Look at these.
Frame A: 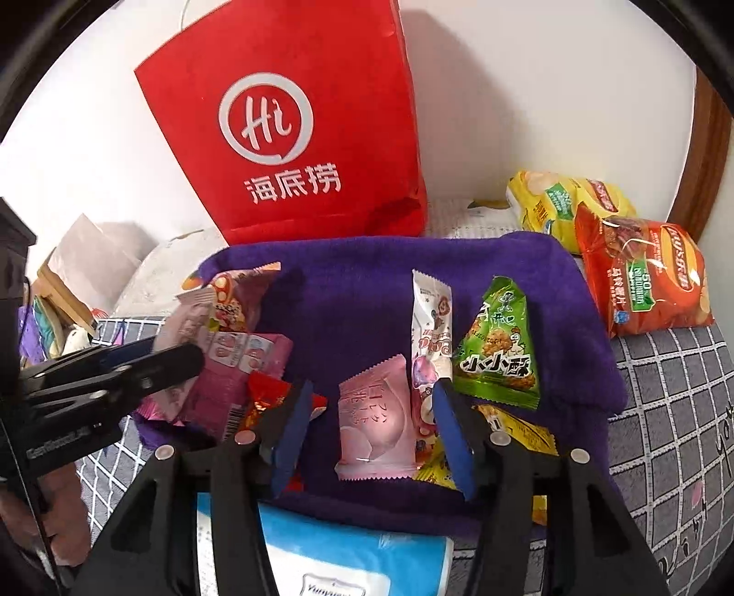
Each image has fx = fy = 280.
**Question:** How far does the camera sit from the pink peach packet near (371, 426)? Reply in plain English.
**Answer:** It's about 152 mm away.

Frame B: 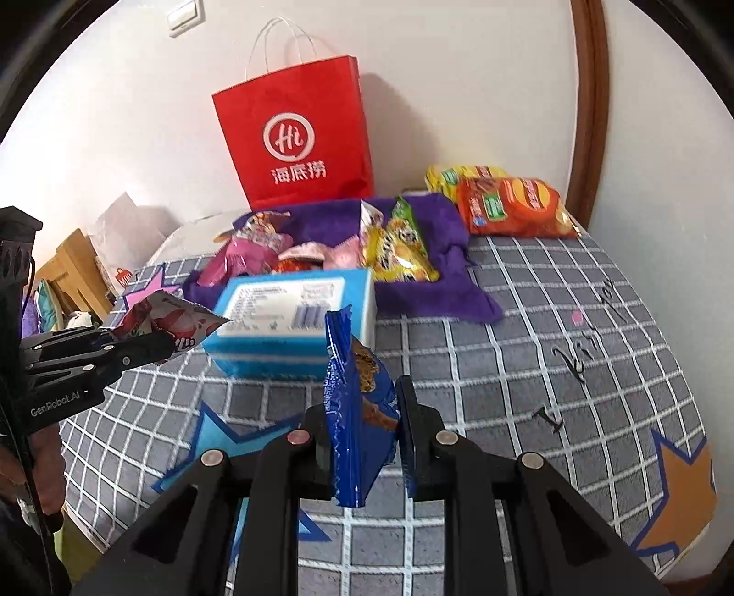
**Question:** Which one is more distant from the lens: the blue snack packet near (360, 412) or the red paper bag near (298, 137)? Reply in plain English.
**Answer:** The red paper bag sits farther back.

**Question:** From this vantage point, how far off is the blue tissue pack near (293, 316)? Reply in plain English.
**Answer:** Depth: 228 mm.

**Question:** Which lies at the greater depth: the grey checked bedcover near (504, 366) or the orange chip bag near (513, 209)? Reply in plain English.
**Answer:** The orange chip bag, it's more distant.

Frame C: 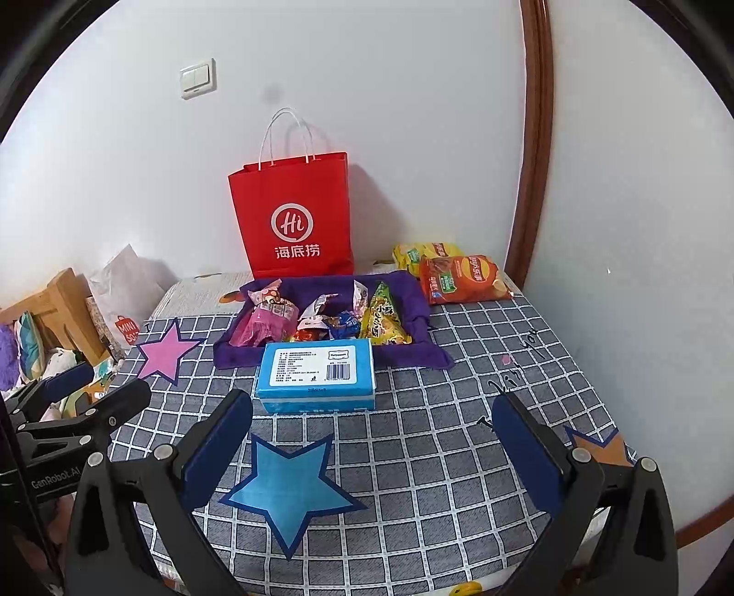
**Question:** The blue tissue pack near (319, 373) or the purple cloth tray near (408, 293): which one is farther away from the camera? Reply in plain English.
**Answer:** The purple cloth tray is further.

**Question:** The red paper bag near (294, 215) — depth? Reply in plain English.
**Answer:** The camera is 509 mm from the red paper bag near (294, 215).

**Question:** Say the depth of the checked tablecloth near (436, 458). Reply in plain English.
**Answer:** About 311 mm.

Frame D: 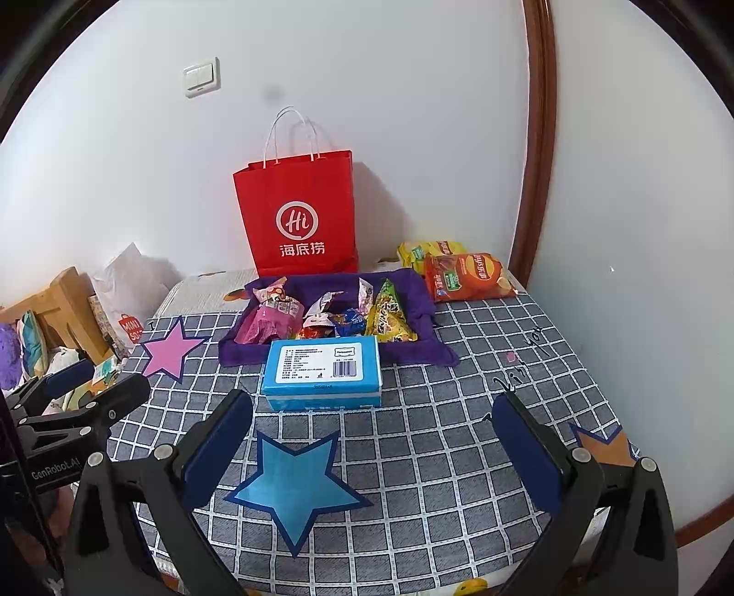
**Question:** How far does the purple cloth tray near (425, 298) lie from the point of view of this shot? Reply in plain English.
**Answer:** Maybe 506 mm.

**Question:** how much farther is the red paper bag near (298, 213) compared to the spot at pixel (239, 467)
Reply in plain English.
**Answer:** Around 219 mm deeper.

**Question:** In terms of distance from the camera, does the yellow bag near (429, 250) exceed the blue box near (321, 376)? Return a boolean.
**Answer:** true

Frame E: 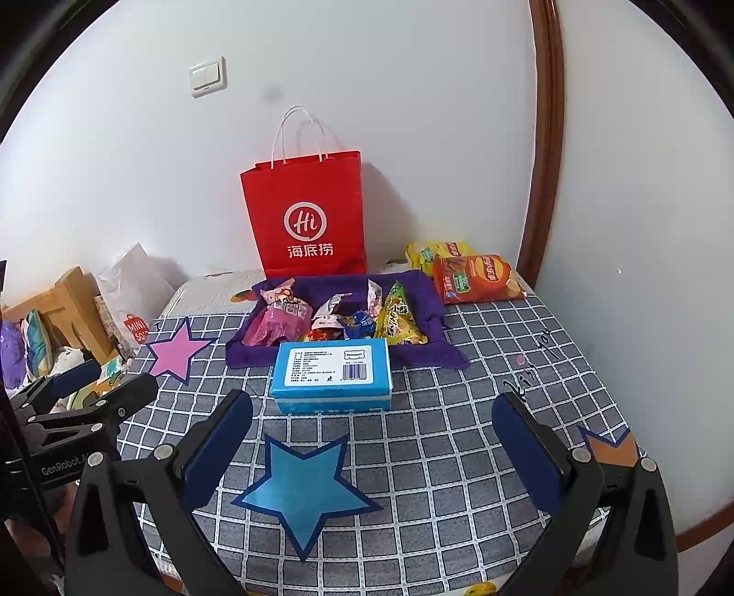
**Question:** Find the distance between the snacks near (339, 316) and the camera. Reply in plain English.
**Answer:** It's 487 mm away.

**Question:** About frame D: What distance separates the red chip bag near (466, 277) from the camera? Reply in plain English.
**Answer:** Roughly 549 mm.

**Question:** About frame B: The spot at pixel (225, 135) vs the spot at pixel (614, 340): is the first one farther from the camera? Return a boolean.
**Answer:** true

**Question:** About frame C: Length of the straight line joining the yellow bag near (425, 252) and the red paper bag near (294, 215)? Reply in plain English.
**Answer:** Approximately 297 mm.

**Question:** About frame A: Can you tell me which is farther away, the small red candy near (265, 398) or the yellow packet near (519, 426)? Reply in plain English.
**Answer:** The small red candy, by depth.

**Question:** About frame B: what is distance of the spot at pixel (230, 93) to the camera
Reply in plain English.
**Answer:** Somewhere near 297 mm.

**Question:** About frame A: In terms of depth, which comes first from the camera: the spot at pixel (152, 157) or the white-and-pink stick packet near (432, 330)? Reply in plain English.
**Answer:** It's the white-and-pink stick packet near (432, 330).

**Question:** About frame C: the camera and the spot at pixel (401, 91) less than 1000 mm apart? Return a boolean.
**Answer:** true

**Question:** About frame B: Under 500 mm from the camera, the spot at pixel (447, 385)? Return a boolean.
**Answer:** true

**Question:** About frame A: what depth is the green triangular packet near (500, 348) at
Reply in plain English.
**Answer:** It's about 152 mm away.

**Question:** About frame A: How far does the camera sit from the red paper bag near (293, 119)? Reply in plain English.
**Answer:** Roughly 171 mm from the viewpoint.

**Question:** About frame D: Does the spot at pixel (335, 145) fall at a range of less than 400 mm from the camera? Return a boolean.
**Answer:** false

